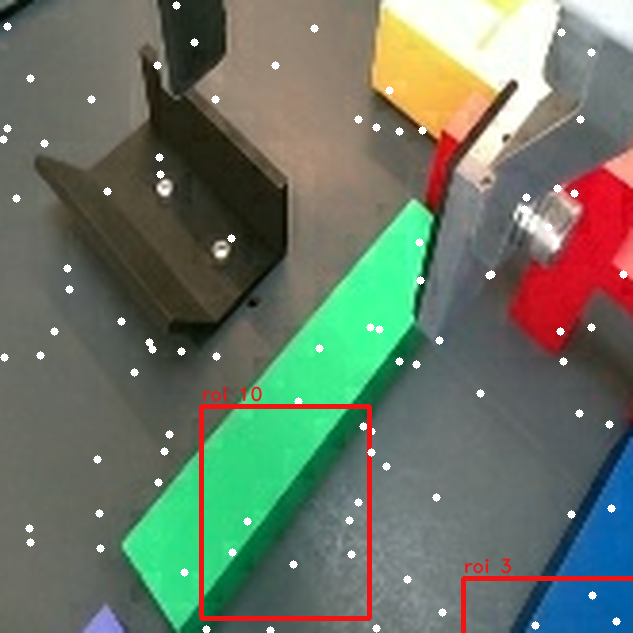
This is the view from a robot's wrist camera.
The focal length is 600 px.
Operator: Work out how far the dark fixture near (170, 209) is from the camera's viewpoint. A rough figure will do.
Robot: approximately 353 mm
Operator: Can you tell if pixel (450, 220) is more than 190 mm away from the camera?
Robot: no
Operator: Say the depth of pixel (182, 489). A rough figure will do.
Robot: approximately 255 mm
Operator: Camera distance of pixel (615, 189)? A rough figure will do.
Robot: approximately 260 mm
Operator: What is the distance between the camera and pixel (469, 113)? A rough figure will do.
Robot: approximately 312 mm
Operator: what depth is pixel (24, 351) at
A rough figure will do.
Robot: approximately 316 mm
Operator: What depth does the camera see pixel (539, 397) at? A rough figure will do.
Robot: approximately 325 mm
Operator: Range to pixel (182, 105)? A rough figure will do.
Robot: approximately 342 mm
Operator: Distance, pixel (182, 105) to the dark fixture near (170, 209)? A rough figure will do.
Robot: approximately 46 mm
